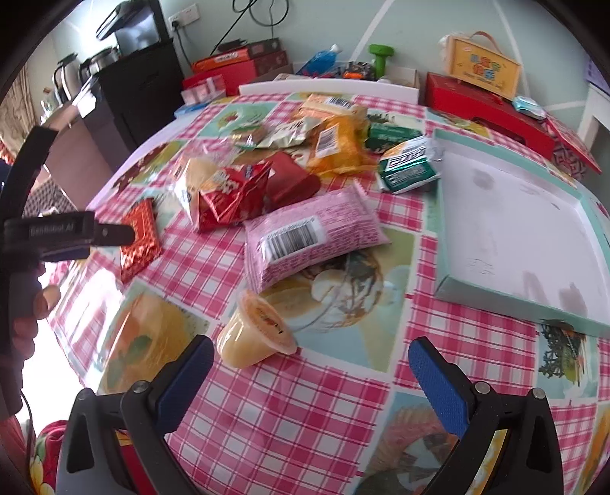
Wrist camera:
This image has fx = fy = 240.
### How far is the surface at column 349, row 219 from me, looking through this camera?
~6.1 inches

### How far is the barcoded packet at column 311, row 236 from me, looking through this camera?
~6.0 inches

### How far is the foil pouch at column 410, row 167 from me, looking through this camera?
~6.9 inches

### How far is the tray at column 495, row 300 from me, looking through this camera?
~4.8 inches

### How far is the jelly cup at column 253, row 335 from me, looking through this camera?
~4.7 inches

